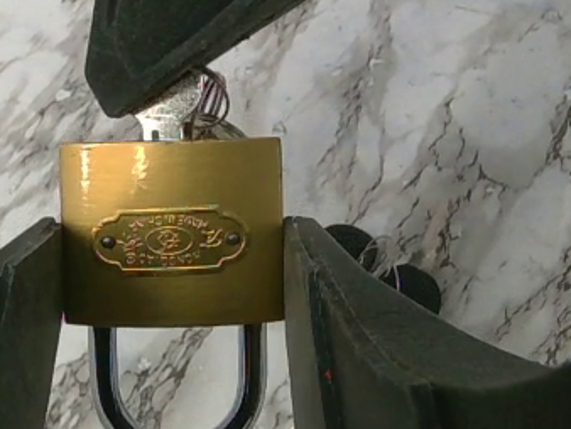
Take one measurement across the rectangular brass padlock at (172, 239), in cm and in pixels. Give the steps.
Real span ≈ 3.8 cm
Edges: (169, 142), (175, 327)
Span in the image = √((175 - 169)² + (327 - 142)²) = 185 px
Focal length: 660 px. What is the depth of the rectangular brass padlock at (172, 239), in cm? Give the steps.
Depth = focal length · real span / span in the image = 660 · 3.8 / 185 = 13.6 cm
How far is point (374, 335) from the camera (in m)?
0.082
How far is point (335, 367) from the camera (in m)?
0.082
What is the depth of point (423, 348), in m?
0.077
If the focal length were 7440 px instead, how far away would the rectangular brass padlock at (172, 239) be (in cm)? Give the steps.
Depth = focal length · real span / span in the image = 7440 · 3.8 / 185 = 152.8 cm
